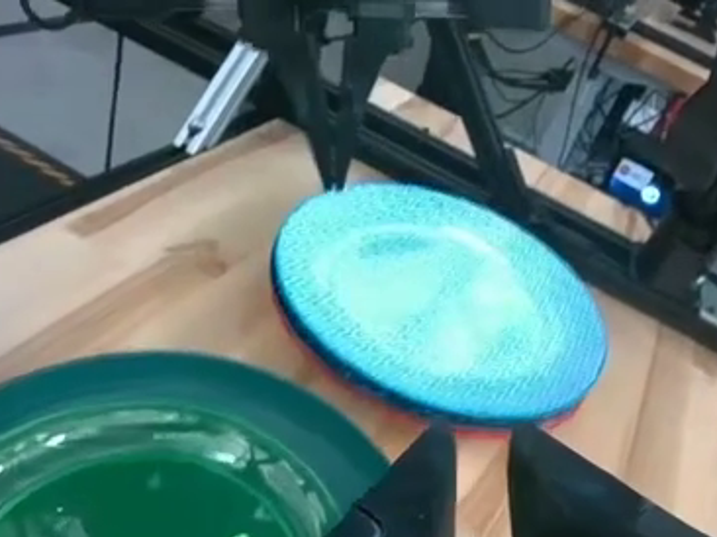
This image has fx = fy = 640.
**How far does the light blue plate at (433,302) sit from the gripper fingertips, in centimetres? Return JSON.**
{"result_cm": 29.3}

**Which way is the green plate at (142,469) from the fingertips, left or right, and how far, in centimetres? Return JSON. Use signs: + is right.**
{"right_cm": -13.4}

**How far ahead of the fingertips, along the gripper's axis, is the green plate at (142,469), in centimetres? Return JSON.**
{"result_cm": 13.4}

